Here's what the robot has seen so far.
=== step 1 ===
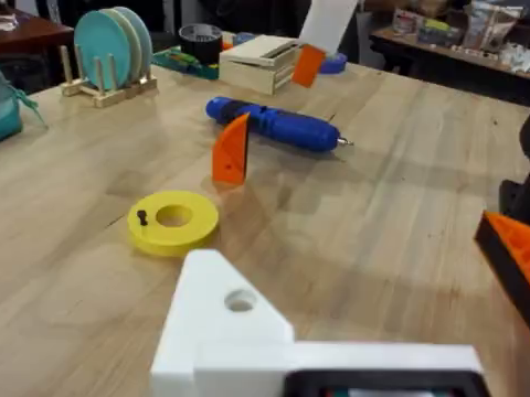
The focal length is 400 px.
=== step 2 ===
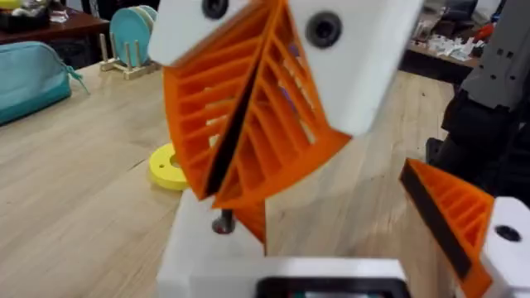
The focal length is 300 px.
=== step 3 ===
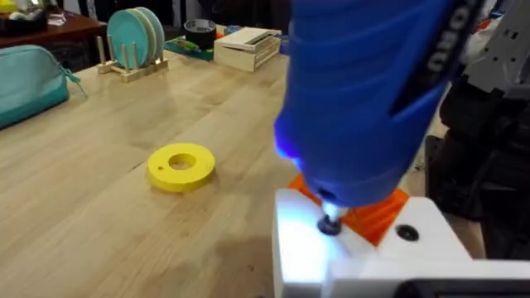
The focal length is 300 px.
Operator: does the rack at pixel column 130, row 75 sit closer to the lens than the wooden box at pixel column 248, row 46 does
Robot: yes
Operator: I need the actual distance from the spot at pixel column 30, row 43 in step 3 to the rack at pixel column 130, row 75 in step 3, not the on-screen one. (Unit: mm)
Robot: 769 mm
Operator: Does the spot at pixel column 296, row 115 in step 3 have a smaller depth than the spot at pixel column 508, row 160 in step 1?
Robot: yes
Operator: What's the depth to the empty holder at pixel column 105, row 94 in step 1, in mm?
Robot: 645 mm
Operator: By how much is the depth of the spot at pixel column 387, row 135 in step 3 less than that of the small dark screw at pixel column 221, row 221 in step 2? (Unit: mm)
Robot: 26 mm
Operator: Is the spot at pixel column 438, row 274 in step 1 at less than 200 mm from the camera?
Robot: no
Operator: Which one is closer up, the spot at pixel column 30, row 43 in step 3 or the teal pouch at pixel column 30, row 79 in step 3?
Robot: the teal pouch at pixel column 30, row 79 in step 3
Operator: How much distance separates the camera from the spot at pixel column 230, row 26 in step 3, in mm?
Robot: 1008 mm
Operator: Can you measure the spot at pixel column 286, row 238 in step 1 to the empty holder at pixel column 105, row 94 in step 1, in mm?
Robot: 405 mm
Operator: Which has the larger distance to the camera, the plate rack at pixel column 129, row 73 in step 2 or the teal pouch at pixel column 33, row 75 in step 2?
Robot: the plate rack
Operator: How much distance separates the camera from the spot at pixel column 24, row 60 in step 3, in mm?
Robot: 470 mm
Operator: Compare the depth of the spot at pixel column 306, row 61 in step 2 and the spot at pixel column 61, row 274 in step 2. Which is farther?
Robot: the spot at pixel column 61, row 274 in step 2
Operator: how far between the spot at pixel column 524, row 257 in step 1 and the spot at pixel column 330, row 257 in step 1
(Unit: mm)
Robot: 242 mm
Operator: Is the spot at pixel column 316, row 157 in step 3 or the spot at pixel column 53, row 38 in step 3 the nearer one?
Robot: the spot at pixel column 316, row 157 in step 3
